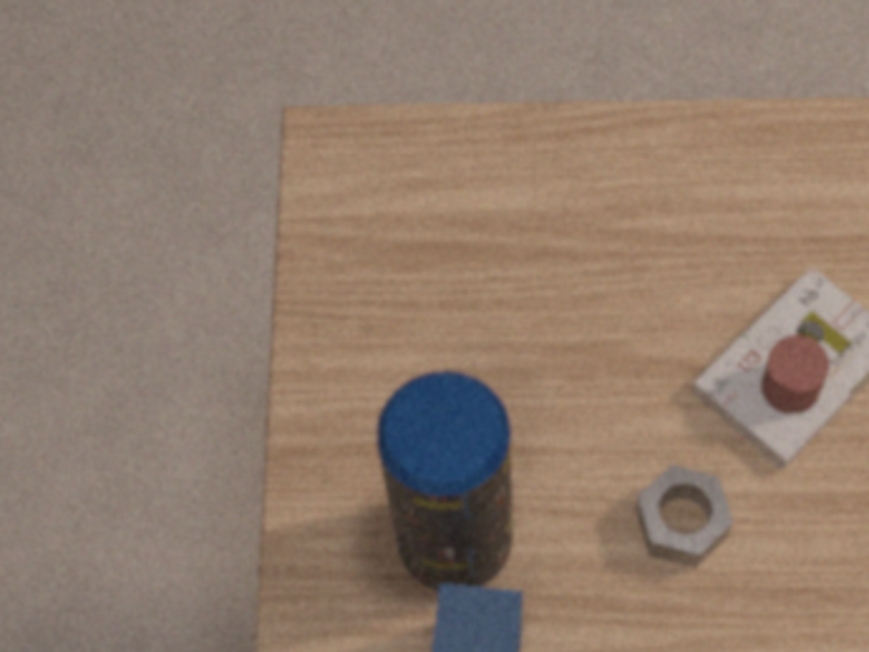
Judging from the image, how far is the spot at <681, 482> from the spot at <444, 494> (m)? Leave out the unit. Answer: 0.157
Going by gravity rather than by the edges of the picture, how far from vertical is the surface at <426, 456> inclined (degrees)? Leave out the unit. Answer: 90
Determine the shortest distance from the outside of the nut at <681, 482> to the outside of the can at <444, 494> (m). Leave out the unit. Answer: 0.058
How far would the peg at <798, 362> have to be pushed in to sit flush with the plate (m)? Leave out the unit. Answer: 0.027
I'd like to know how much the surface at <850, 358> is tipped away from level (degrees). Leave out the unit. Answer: 0
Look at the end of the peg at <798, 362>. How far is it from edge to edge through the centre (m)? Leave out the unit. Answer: 0.029
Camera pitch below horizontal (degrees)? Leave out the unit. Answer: 64
